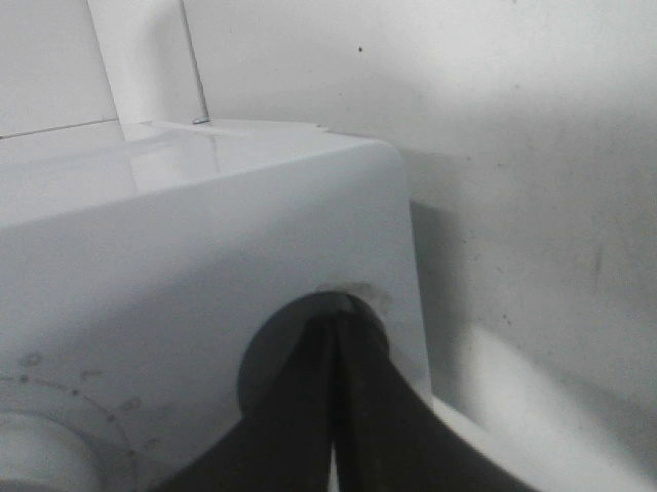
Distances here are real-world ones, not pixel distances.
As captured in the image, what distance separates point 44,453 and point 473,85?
0.101 metres

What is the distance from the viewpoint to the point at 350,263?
0.336ft

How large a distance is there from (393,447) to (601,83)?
0.064 metres

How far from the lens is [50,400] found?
8.3 centimetres

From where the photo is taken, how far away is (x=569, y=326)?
0.330 feet

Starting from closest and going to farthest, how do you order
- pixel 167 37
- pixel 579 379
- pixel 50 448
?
pixel 50 448 < pixel 579 379 < pixel 167 37

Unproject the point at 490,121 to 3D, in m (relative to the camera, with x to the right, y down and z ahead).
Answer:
(0.033, -0.022, 0.106)

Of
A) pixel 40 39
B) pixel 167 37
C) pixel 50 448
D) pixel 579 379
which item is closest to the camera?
pixel 50 448

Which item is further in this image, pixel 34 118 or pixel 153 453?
pixel 34 118

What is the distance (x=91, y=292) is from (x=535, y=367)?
0.090 meters

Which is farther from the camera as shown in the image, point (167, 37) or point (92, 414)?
point (167, 37)

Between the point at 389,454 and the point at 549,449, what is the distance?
0.219 ft

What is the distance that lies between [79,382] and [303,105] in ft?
0.428

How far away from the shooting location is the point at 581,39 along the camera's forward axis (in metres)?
0.083

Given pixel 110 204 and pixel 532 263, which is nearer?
pixel 110 204

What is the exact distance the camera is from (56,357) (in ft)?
0.270

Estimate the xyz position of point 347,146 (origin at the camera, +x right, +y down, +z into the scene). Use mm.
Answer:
(4, -16, 101)

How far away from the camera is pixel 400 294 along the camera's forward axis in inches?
4.29

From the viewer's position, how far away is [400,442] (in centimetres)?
7.0

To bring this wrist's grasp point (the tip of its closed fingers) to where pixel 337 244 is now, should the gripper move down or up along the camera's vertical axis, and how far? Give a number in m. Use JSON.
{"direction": "up", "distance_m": 0.028}

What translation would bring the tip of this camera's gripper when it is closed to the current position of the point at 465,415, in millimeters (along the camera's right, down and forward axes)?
(37, 21, 21)

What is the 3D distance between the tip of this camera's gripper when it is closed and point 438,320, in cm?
3.8

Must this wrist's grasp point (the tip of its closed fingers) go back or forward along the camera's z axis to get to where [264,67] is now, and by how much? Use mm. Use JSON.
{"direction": "forward", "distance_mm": 97}

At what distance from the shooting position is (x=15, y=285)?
0.079m

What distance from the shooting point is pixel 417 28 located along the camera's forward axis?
11.9 cm

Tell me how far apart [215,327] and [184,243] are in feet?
0.054

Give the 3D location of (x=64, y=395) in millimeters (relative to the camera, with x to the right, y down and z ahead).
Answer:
(-43, 27, 84)
